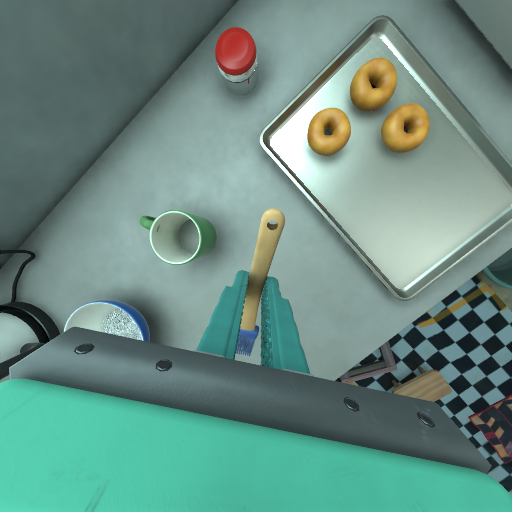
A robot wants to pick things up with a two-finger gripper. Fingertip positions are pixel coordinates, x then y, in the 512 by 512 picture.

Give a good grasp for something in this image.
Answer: [[384, 110], [416, 155]]

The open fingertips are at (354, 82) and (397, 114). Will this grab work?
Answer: No

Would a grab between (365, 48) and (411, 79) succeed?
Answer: No

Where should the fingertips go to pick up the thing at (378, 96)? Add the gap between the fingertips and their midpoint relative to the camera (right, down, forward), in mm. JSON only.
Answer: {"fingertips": [[347, 75], [391, 107]], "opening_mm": 88, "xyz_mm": [185, -268, 349]}

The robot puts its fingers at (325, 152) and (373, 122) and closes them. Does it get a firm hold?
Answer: No

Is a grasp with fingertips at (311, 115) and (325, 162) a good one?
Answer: Yes

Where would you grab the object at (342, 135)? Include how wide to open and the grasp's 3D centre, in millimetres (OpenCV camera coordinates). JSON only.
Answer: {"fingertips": [[303, 123], [349, 149]], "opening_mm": 90, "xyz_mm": [119, -202, 362]}

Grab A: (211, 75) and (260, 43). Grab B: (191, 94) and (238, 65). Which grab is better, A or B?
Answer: A

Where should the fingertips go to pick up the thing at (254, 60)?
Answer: [[213, 71], [263, 56]]

